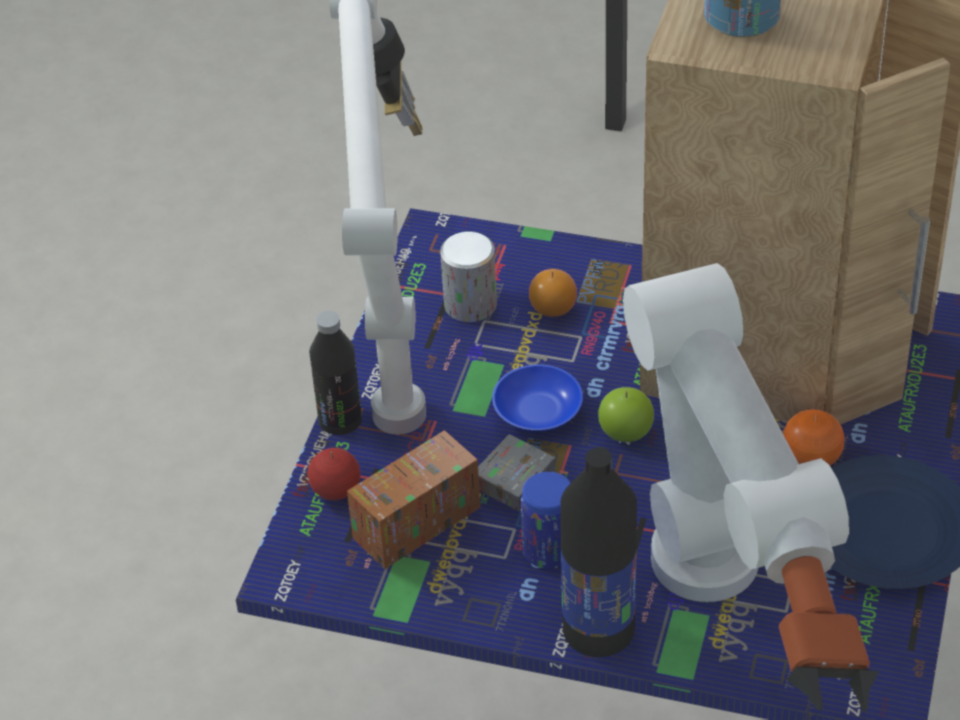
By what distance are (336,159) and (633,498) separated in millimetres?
2224

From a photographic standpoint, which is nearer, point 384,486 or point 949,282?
point 384,486

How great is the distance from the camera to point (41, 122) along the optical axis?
15.473 ft

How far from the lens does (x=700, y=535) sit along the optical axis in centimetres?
261.9

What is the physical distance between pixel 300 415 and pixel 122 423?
332 millimetres

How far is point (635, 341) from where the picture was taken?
2584 mm

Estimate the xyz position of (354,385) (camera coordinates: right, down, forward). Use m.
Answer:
(-0.164, 0.033, 2.867)

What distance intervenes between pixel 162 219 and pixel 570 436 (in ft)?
5.918

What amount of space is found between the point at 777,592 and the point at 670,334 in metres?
0.395

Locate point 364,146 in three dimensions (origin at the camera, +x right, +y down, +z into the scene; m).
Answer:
(-0.140, -0.259, 2.660)

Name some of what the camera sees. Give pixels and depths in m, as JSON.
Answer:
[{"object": "box", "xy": [414, 499], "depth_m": 2.705}, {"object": "bottle", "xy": [598, 558], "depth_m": 2.507}]

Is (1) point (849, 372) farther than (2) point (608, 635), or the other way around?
(1) point (849, 372)

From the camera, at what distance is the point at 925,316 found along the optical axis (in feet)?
9.762

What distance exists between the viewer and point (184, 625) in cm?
374.3

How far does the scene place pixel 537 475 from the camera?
2692 mm

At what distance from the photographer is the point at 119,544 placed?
3875mm

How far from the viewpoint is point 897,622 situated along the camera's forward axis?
2660 mm

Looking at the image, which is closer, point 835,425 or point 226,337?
point 835,425
